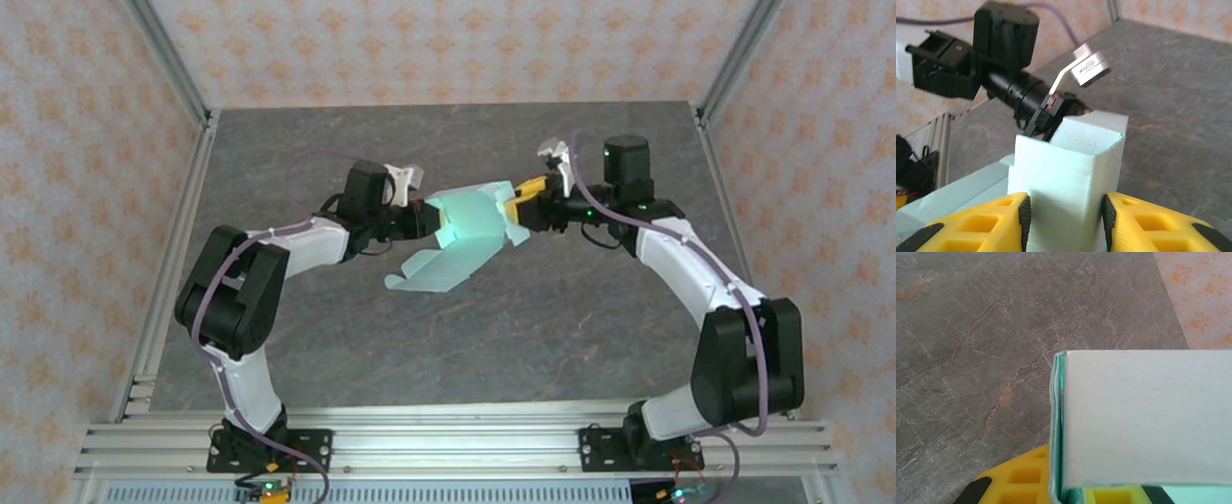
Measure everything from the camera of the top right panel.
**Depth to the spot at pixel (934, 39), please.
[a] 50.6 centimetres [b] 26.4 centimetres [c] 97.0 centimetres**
b

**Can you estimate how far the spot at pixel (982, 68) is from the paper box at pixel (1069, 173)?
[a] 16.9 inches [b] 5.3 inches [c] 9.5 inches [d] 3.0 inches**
c

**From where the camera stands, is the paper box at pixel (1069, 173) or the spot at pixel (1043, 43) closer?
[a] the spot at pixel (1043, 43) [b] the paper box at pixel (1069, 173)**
b

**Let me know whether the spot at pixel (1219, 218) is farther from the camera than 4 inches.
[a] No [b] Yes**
b

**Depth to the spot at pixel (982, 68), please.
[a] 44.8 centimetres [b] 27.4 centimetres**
b

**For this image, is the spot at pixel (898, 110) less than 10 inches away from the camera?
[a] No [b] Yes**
a

